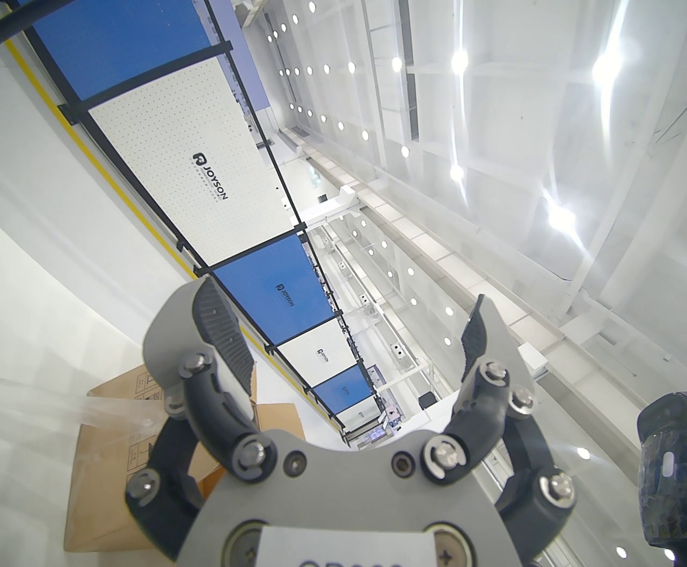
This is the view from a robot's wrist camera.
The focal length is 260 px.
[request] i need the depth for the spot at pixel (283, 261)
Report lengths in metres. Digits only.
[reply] 2.891
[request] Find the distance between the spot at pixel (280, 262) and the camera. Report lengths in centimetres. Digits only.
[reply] 288.3
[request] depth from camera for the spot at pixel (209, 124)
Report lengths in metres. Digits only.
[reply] 1.821
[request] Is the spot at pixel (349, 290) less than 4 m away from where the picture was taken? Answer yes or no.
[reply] no
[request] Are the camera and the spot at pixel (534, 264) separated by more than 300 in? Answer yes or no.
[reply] no
